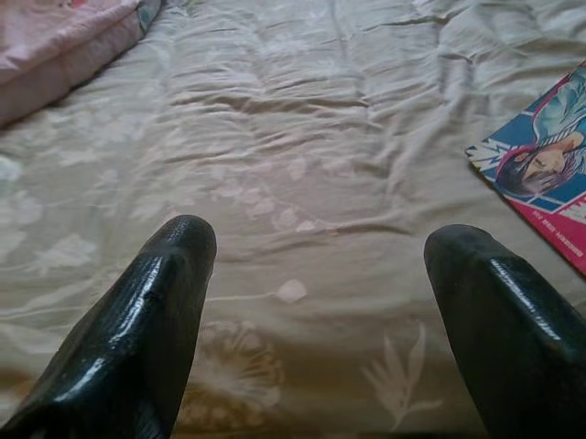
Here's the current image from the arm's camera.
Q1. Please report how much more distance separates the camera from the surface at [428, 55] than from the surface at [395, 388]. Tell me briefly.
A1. Around 24.8 centimeters, I think.

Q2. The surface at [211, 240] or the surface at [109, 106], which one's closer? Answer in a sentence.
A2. Pretty sure it's the surface at [211, 240].

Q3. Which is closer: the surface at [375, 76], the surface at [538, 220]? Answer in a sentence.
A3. It's the surface at [538, 220].

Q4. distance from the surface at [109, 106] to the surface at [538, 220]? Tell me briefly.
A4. 53.6 centimeters

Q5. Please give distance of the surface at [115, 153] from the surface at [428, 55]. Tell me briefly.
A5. Roughly 43.6 centimeters in a straight line.

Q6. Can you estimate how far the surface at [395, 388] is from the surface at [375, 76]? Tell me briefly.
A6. approx 39.1 centimeters

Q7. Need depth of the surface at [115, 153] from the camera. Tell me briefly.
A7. Depth: 44.4 centimeters.

